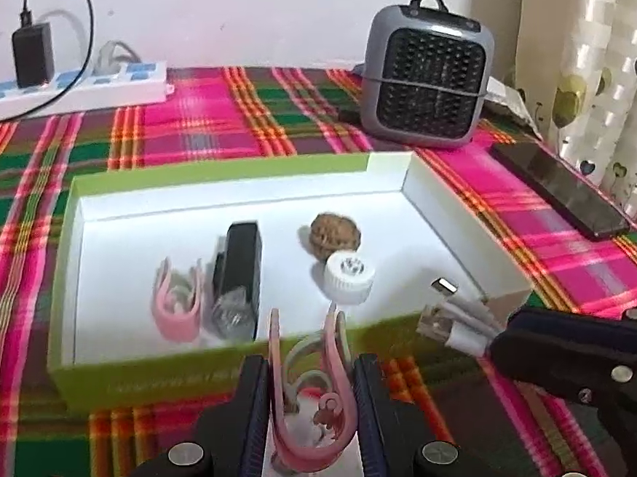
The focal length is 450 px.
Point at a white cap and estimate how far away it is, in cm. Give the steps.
Position in the image: (346, 273)
Edge pixels: (324, 273), (373, 283)
Apparent size = √((373 − 324)² + (283 − 273)²) = 50 px
Actual size ≈ 2.7 cm
Depth = focal length × actual size / apparent size = 450 × 2.7 / 50 = 24.3 cm
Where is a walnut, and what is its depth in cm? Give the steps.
Position in the image: (330, 233)
Edge pixels: (310, 241), (356, 225)
Apparent size = √((356 − 310)² + (241 − 225)²) = 49 px
Actual size ≈ 2.9 cm
Depth = focal length × actual size / apparent size = 450 × 2.9 / 49 = 26.6 cm
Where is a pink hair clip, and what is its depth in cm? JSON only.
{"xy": [177, 302], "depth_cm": 21.3}
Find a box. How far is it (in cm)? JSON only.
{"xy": [128, 220], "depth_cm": 28.0}
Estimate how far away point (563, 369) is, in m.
0.125
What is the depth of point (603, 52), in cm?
43.8
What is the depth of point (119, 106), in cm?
42.9
